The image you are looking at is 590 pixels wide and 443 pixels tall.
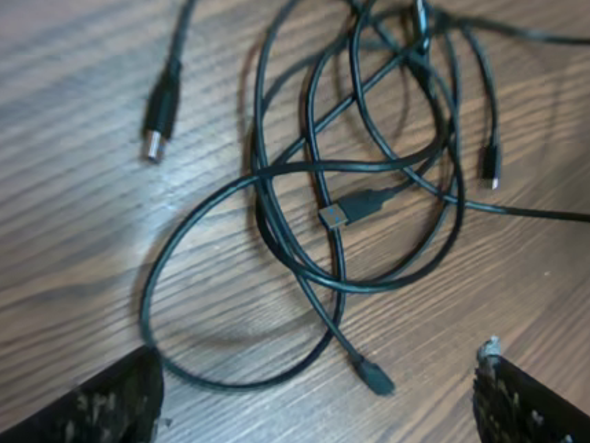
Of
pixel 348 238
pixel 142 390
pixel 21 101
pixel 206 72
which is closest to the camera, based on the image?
pixel 142 390

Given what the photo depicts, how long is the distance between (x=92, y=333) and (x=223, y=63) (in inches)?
5.76

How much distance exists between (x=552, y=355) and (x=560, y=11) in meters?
0.268

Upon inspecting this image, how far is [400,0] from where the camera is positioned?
0.276 m

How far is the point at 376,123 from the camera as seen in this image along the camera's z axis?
0.269 metres

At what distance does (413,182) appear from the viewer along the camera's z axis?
27.8 cm

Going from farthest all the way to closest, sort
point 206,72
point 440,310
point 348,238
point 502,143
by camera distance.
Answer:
point 502,143
point 440,310
point 348,238
point 206,72

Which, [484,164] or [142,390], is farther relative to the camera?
[484,164]

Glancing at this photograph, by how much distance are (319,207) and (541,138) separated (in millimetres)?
193

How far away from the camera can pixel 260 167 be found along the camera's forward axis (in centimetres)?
23.8

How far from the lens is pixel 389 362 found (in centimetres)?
27.3

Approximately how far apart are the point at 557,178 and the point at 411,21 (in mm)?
168

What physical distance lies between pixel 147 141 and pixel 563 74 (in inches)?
12.33

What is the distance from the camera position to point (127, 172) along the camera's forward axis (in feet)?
0.712

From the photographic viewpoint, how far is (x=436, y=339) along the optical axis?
0.939ft

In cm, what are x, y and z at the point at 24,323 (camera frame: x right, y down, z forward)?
(-11.7, 4.5, 20.2)

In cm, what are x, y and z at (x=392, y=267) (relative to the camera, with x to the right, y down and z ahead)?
(6.1, 2.8, 27.3)

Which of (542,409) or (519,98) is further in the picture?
(519,98)

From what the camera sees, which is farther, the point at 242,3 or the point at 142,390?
the point at 242,3

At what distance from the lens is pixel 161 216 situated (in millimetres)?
223

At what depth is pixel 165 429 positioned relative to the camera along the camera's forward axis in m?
0.224

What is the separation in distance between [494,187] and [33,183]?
0.899 ft

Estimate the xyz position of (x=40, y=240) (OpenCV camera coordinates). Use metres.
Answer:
(-0.112, 0.008, 0.204)
